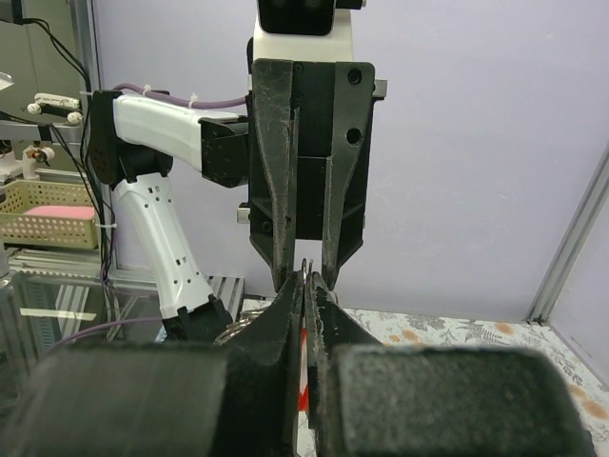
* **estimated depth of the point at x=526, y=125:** 28.8 in
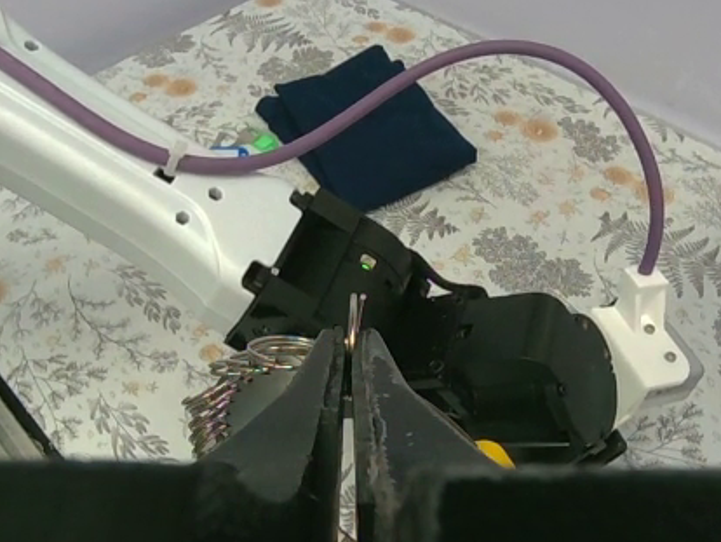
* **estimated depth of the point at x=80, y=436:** 21.4 in
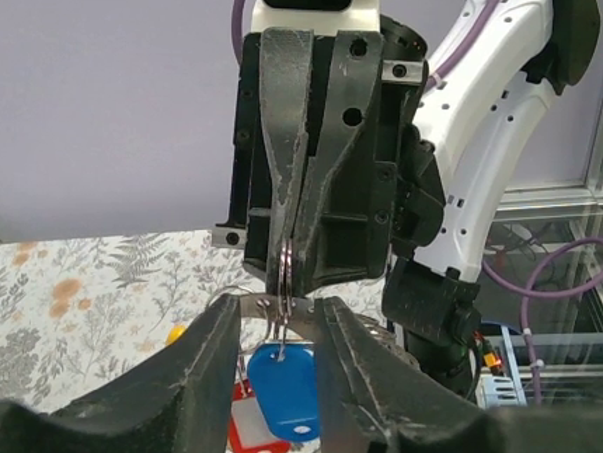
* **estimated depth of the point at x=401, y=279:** 20.8 in
